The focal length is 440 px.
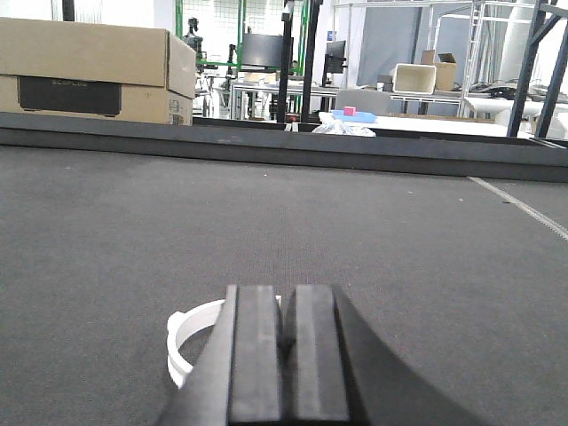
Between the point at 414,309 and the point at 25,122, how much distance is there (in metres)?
0.99

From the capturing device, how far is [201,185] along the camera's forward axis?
850 millimetres

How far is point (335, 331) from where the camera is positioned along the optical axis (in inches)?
3.71

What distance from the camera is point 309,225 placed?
2.199ft

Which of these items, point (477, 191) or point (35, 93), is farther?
point (35, 93)

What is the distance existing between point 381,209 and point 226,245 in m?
0.31

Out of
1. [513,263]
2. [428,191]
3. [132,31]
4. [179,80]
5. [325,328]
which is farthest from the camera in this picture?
[179,80]

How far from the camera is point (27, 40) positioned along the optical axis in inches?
40.39

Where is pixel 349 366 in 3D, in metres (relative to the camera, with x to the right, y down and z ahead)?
(0.012, 0.031, 0.082)

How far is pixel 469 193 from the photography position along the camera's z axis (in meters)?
0.90

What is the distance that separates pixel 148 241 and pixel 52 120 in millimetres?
631

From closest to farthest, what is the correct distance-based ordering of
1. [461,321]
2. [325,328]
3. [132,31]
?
[325,328], [461,321], [132,31]

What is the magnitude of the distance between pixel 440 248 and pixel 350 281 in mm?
179

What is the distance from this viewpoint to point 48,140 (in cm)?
106.3

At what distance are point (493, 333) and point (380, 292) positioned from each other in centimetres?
11.5

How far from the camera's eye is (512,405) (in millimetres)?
330

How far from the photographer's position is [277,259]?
21.66 inches

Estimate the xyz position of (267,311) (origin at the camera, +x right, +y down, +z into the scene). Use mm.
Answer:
(-3, 26, 100)

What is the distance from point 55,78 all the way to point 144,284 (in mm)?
788

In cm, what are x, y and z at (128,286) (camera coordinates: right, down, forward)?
(-16.3, 9.5, 46.7)

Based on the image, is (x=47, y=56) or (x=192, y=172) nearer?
(x=192, y=172)

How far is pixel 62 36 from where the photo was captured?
102.1cm

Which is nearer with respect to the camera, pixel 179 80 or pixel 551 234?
pixel 551 234
